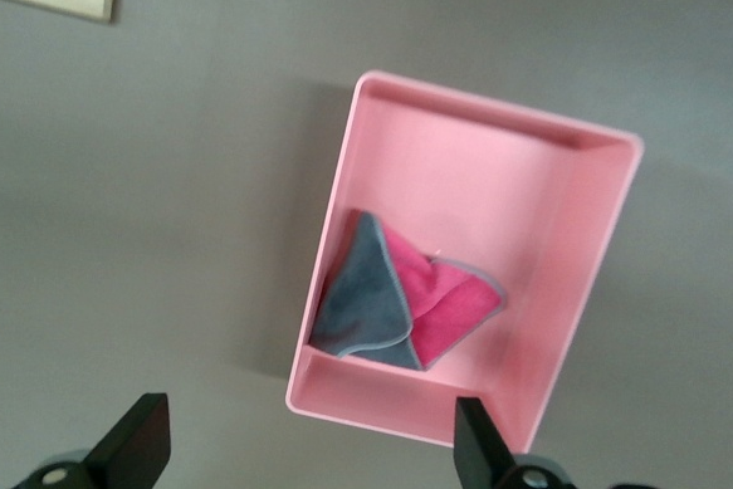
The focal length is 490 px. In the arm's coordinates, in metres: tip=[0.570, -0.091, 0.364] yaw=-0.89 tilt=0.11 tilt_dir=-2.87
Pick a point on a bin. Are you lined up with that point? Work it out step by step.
Bin: pixel (578, 292)
Spot straight below the gripper: (350, 212)
Error right in the picture ≈ 0.208 m
Error up in the picture ≈ -0.056 m
Picture right, in the arm's axes = (cos(yaw), sin(yaw)) = (cos(-0.89), sin(-0.89)) = (0.629, -0.777)
Picture up, in the arm's axes = (-sin(yaw), cos(yaw)) = (0.777, 0.629)
Move = error right × picture right + error up × picture up = 0.208 × (0.629, -0.777) + (-0.056) × (0.777, 0.629) = (0.087, -0.197) m
New position = tip + move = (0.570, -0.091) + (0.087, -0.197) = (0.657, -0.288) m
Length of the move = √(0.087² + (-0.197)²) = 0.215 m
Lined up (within 0.02 m)? 0.215 ≥ 0.02, so no
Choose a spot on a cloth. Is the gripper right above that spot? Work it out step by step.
Cloth: pixel (401, 299)
Spot straight below the gripper: (350, 212)
Error right in the picture ≈ 0.054 m
Error up in the picture ≈ -0.090 m
Picture right, in the arm's axes = (cos(yaw), sin(yaw)) = (cos(-0.89), sin(-0.89)) = (0.629, -0.777)
Picture up, in the arm's axes = (-sin(yaw), cos(yaw)) = (0.777, 0.629)
Move = error right × picture right + error up × picture up = 0.054 × (0.629, -0.777) + (-0.090) × (0.777, 0.629) = (-0.036, -0.099) m
New position = tip + move = (0.570, -0.091) + (-0.036, -0.099) = (0.534, -0.190) m
Length of the move = √((-0.036)² + (-0.099)²) = 0.105 m
Lined up (within 0.02 m)? 0.105 ≥ 0.02, so no
